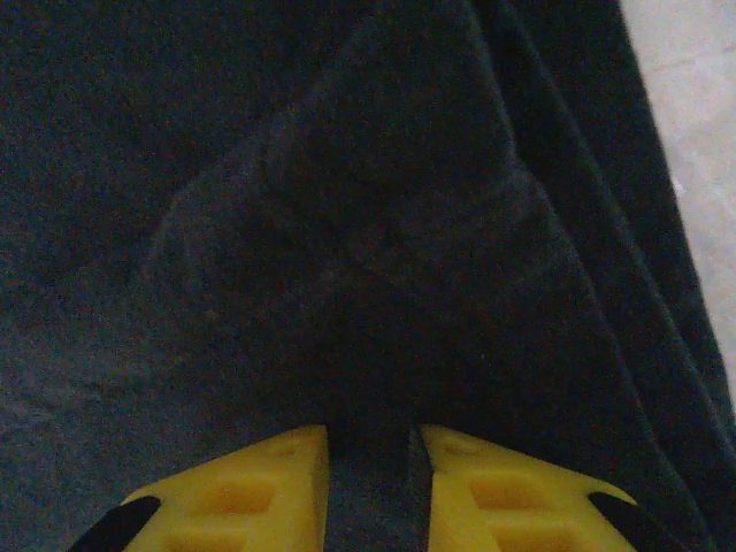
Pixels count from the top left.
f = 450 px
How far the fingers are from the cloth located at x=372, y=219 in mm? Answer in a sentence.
The gap from the gripper tips to the cloth is around 48 millimeters.
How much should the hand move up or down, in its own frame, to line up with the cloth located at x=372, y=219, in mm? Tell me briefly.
The gripper should go 47 millimeters up.
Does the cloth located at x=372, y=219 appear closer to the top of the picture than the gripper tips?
Yes.
